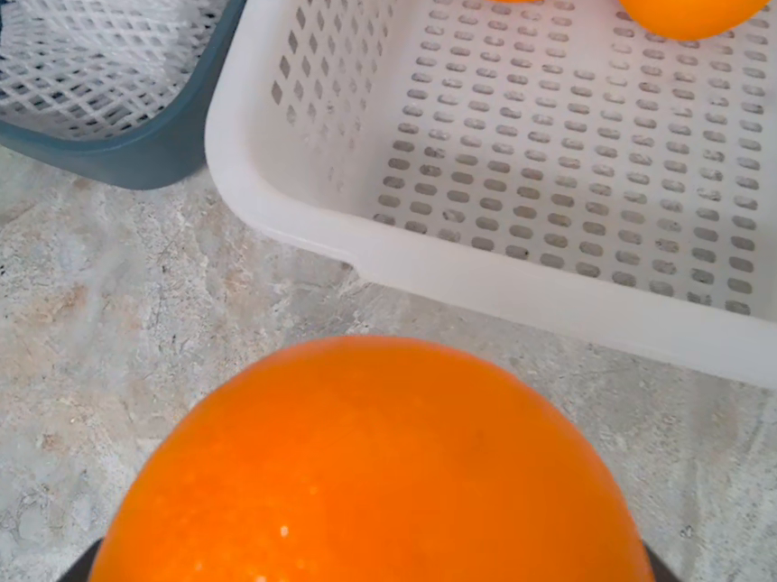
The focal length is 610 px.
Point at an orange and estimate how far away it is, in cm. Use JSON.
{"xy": [374, 551], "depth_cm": 6.3}
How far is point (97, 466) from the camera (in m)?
0.28
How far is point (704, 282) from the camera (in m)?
0.28
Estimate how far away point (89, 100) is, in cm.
29.9
